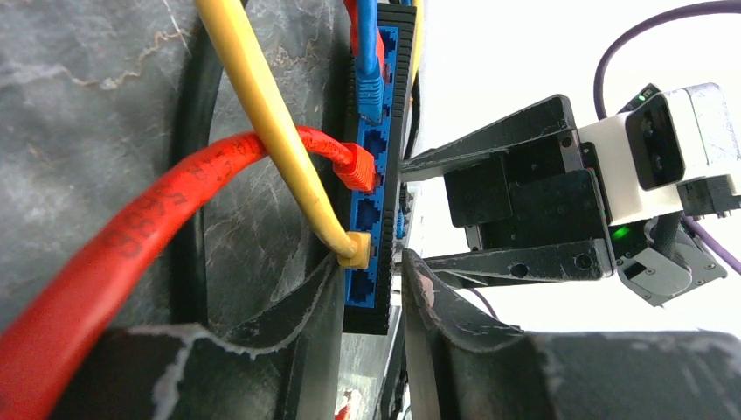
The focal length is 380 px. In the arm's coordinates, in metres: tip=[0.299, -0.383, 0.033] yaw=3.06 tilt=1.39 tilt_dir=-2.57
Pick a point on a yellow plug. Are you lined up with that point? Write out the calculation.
Yellow plug: pixel (358, 262)
Spot straight below the gripper: (305, 253)
Error right in the picture: about -0.016 m, ignoring height (the point only appears right of the landing spot because of the viewpoint)
Error up in the picture: about 0.005 m, ignoring height (the point only appears below the landing spot because of the viewpoint)
Picture right, in the arm's axes = (cos(yaw), sin(yaw)) = (cos(3.06), sin(3.06)) = (-0.997, 0.082)
Picture up, in the arm's axes = (-sin(yaw), cos(yaw)) = (-0.082, -0.997)
Move = error right * picture right + error up * picture up = -0.016 * (-0.997, 0.082) + 0.005 * (-0.082, -0.997) = (0.016, -0.006) m
Goal = tip + move = (0.299, -0.383) + (0.016, -0.006) = (0.315, -0.389) m
Distance to move = sqrt(0.016^2 + (-0.006)^2) = 0.017 m
Lined up (within 0.02 m)? 0.017 < 0.02, so yes
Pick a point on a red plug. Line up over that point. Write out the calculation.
Red plug: pixel (356, 172)
Spot straight below the gripper: (305, 253)
Error right in the picture: about -0.016 m, ignoring height (the point only appears right of the landing spot because of the viewpoint)
Error up in the picture: about 0.036 m
Picture right, in the arm's axes = (cos(yaw), sin(yaw)) = (cos(3.06), sin(3.06)) = (-0.997, 0.082)
Picture up, in the arm's axes = (-sin(yaw), cos(yaw)) = (-0.082, -0.997)
Move = error right * picture right + error up * picture up = -0.016 * (-0.997, 0.082) + 0.036 * (-0.082, -0.997) = (0.013, -0.037) m
Goal = tip + move = (0.299, -0.383) + (0.013, -0.037) = (0.312, -0.420) m
Distance to move = sqrt(0.013^2 + (-0.037)^2) = 0.039 m
Lined up before the move (within 0.02 m)? 0.039 >= 0.02, so no
